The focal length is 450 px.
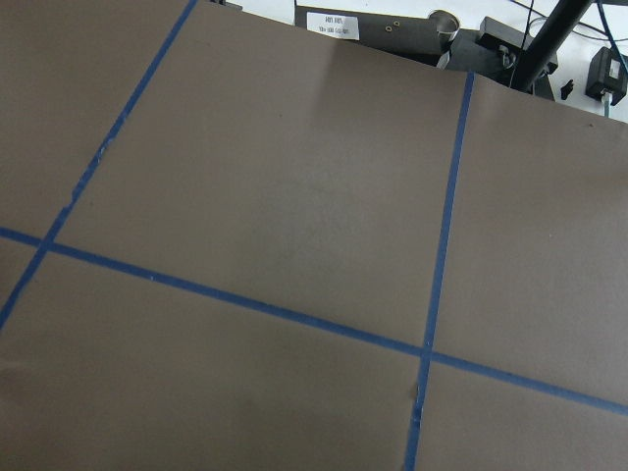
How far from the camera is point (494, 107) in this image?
61.5 centimetres

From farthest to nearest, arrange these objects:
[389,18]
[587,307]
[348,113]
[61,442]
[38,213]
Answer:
[389,18], [348,113], [587,307], [38,213], [61,442]

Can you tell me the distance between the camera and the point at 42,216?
471 millimetres

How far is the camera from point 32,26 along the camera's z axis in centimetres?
57.6

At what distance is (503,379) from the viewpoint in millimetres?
463

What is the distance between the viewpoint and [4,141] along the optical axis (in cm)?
50.2

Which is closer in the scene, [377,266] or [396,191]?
[377,266]

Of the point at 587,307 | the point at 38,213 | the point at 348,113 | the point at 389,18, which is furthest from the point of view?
the point at 389,18

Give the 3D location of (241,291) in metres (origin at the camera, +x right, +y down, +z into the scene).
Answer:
(-0.075, 0.059, 0.465)

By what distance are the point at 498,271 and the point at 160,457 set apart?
393 millimetres

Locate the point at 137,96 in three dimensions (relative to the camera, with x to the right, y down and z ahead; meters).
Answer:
(-0.215, -0.167, 0.550)

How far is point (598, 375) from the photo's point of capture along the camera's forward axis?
478 millimetres

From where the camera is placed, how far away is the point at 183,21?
0.613 m

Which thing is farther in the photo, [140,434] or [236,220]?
[236,220]

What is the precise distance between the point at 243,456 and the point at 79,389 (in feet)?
0.523

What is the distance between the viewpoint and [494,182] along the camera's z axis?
0.566 m

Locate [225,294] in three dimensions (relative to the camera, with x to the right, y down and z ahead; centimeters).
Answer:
(-9.2, 6.2, 46.1)

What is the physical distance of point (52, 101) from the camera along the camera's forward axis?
532 millimetres

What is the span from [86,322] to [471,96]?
0.540 m

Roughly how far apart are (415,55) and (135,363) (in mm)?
575

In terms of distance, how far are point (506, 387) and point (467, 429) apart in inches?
2.44

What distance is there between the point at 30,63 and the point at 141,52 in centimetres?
13.0

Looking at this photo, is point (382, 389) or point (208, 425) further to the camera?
point (382, 389)
